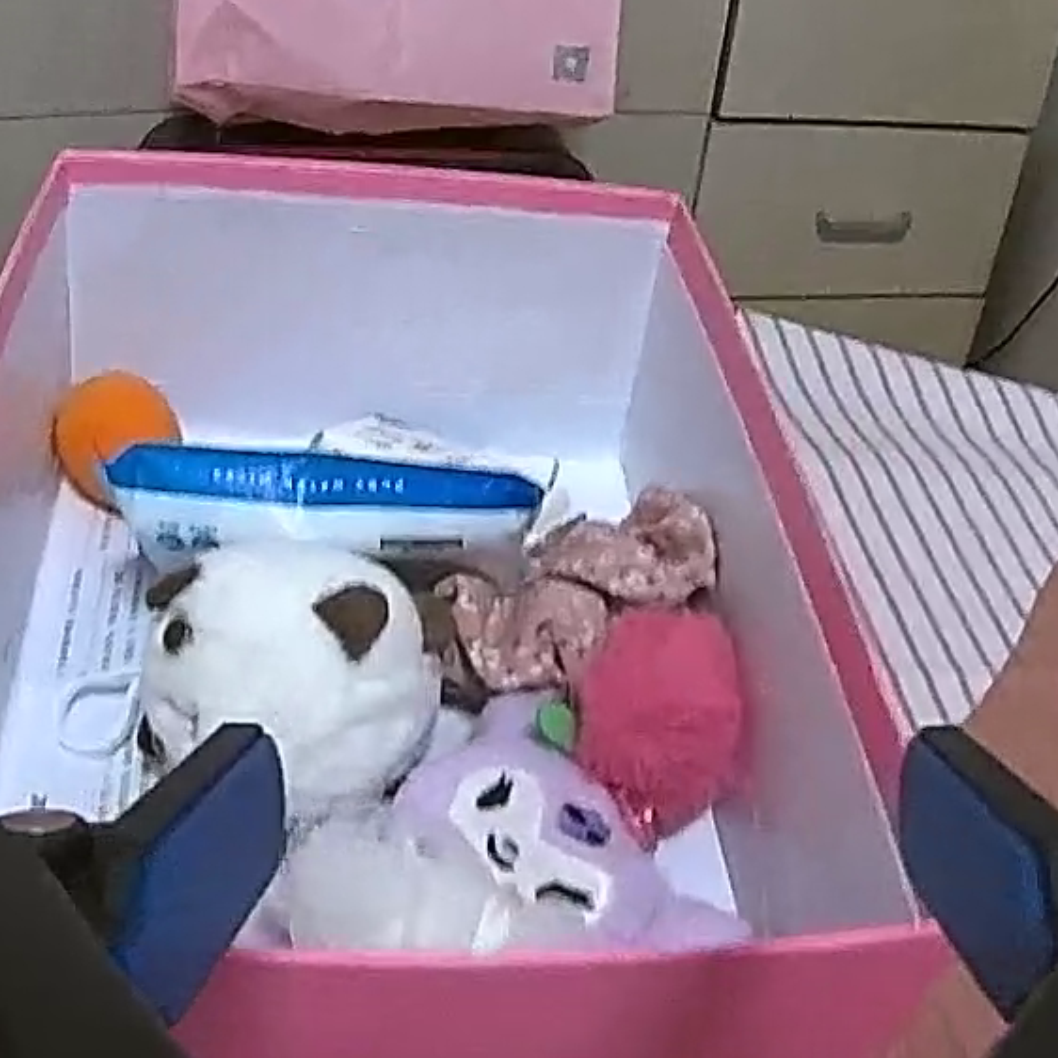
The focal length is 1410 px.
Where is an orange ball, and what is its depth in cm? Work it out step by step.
Location: (115, 396)
Edge pixels: (64, 474), (153, 384)
Size in pixels = √((153 − 64)² + (474 − 384)²) = 127 px
Physical size ≈ 4.1 cm
Distance = focal length × physical size / size in pixels = 1410 × 4.1 / 127 = 45.5 cm
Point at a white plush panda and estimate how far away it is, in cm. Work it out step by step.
Location: (304, 642)
Edge pixels: (142, 689), (439, 689)
Size in pixels = 439 − 142 = 297 px
Physical size ≈ 7.4 cm
Distance = focal length × physical size / size in pixels = 1410 × 7.4 / 297 = 35.1 cm
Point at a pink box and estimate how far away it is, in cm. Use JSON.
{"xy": [556, 319], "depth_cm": 47.7}
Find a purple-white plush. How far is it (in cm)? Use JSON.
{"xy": [545, 829], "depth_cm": 32.7}
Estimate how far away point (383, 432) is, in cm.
46.0
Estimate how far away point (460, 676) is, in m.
0.380
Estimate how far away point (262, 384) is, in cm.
47.8
